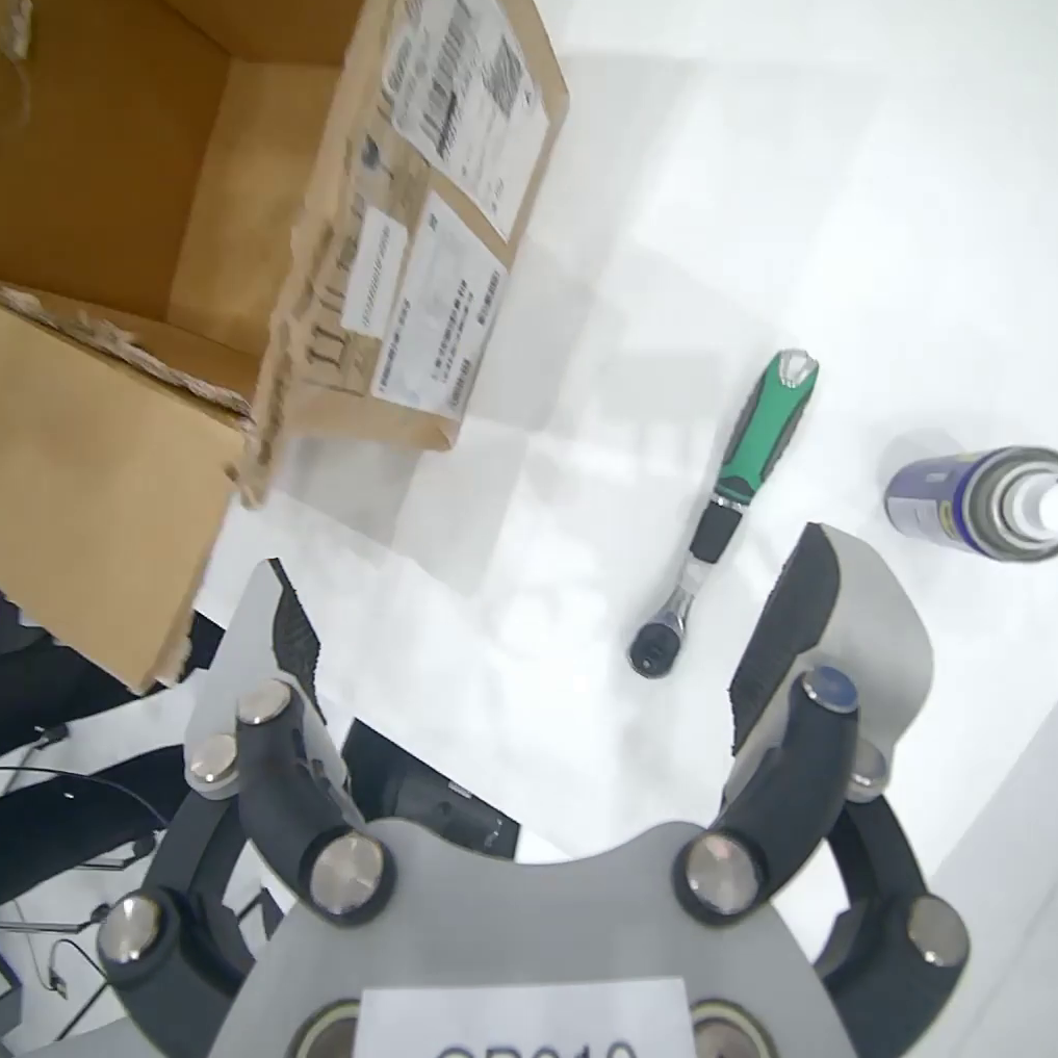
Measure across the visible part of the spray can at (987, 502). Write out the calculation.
Physical span ≈ 4.0 cm
Opposite edges: (985, 558), (990, 451)
Span in pixels = sqrt((990 - 985)^2 + (558 - 451)^2) = 107 px
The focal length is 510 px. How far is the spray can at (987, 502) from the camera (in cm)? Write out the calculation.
Distance from the camera = focal length * physical span / span in pixels = 510 * 4.0 / 107 = 19.1 cm
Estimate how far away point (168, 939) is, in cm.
6.1
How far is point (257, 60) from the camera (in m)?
0.362
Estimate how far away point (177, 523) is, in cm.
20.0
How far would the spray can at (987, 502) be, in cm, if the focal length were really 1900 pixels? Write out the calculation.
Distance from the camera = focal length * physical span / span in pixels = 1900 * 4.0 / 107 = 71.0 cm
